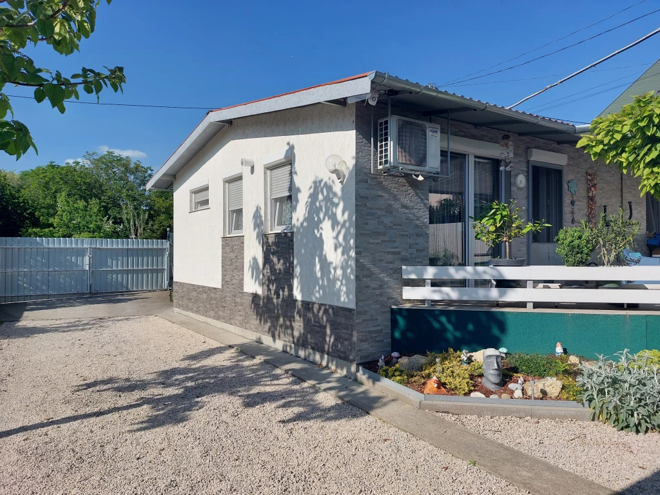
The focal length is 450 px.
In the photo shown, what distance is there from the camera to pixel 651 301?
19.2 feet

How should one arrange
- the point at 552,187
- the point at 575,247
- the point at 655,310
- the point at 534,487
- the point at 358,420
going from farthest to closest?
1. the point at 552,187
2. the point at 575,247
3. the point at 655,310
4. the point at 358,420
5. the point at 534,487

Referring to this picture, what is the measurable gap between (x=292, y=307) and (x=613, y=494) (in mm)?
5321

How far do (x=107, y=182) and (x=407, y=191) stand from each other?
38.1m

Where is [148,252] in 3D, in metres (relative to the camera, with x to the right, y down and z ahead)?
(-7.55, 0.20, 18.70)

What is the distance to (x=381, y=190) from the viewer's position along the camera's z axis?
6625 millimetres

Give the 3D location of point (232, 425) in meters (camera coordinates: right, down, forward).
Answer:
(-1.06, 1.94, 4.89)

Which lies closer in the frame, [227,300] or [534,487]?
[534,487]

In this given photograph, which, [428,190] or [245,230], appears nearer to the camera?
[428,190]

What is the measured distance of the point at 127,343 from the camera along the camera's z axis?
9.30m

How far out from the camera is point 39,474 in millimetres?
3863

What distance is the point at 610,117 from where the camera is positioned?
243 inches

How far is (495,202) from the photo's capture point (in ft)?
23.7

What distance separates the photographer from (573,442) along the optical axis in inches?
168

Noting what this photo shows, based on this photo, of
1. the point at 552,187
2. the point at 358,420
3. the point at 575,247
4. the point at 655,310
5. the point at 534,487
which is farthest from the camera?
the point at 552,187

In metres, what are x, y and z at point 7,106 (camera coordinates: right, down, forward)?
(-2.46, -1.08, 3.42)

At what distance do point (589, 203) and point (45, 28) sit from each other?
10.2 metres

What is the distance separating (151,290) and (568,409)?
17.1m

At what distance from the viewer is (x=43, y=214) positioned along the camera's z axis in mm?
24422

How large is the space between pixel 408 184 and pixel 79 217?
22366mm

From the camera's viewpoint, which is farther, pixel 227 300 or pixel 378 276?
pixel 227 300

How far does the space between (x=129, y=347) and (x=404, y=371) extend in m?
5.76

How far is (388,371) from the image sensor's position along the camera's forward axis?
596 centimetres
